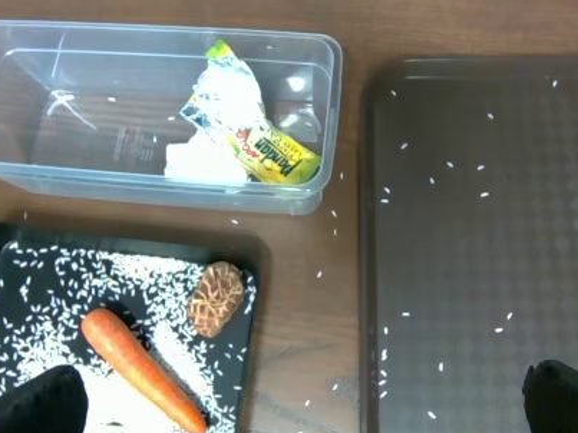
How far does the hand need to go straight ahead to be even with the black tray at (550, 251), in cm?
Approximately 27.8 centimeters.

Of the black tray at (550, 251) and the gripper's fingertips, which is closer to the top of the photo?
The black tray at (550, 251) is nearer the top of the photo than the gripper's fingertips.

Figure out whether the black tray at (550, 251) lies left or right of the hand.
My answer: right.

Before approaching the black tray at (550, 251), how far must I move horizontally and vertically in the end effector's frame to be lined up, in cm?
Go 21.0 centimeters to the right and 12.7 centimeters down.

